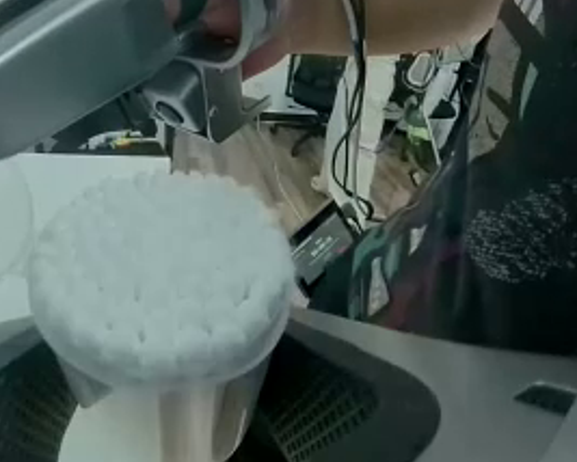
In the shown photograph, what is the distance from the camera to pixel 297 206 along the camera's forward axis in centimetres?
189.5

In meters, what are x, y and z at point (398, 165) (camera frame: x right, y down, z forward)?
(0.889, -0.493, 2.699)

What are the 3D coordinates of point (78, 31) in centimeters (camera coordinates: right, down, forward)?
(-5.3, -5.3, 6.3)

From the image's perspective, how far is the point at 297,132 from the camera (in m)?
2.68

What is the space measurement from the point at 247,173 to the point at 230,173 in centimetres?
11.2

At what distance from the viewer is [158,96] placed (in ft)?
0.44

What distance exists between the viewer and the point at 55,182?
18.34 inches

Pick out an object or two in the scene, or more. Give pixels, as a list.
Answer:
- cotton swab container [160,350]

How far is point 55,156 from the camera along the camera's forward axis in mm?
522

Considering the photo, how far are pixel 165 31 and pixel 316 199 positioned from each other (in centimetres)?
192.5

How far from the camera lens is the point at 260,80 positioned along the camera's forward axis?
2463mm

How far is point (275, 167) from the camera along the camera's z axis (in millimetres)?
2171

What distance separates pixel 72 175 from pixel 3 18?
19.62 inches

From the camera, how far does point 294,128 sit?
273.3 cm
